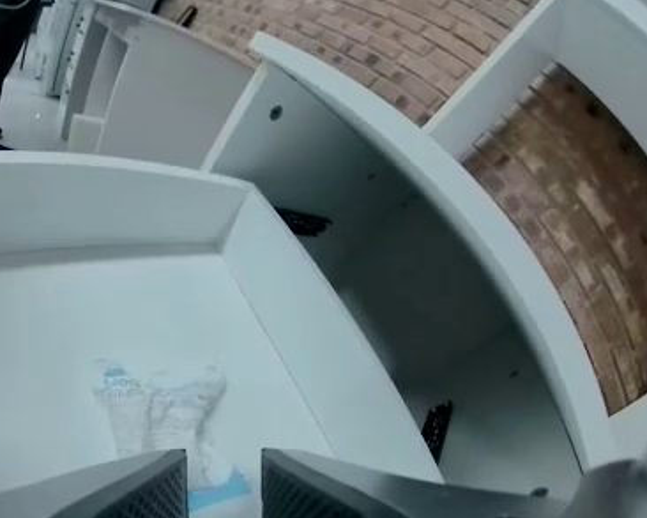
Along the viewing direction, how far away is pixel x=352, y=418?
Answer:
195 mm
Along the viewing direction, how far away is pixel x=357, y=236?
Answer:
609 mm
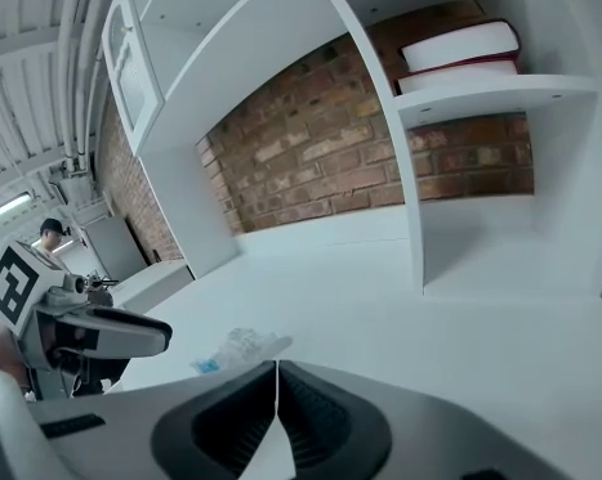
Along the viewing direction, how far away is pixel x=178, y=193?
Answer:
636 mm
Along the viewing direction, how far away is pixel x=235, y=362?
Answer:
201 mm
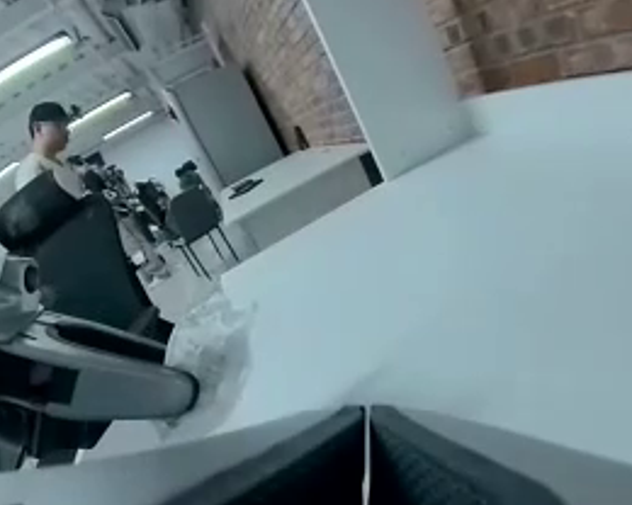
Along the viewing direction, how far away is pixel x=275, y=377?
Answer:
324 mm
Along the viewing direction, how far away is pixel x=74, y=32?
Answer:
3030 mm
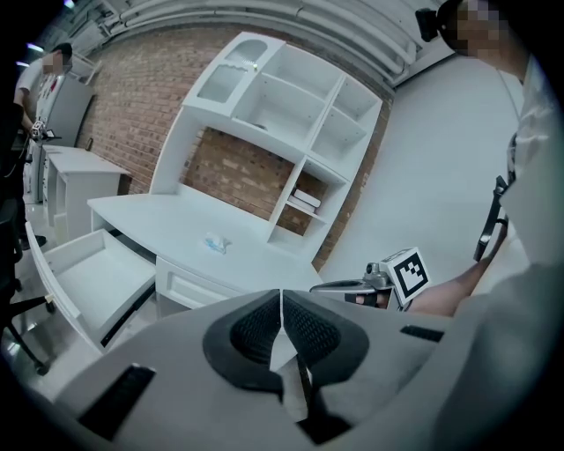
Along the viewing direction, how far away is pixel x=393, y=302?
Answer:
140 mm
Along the viewing direction, how far away is pixel x=287, y=286?
Answer:
430 mm
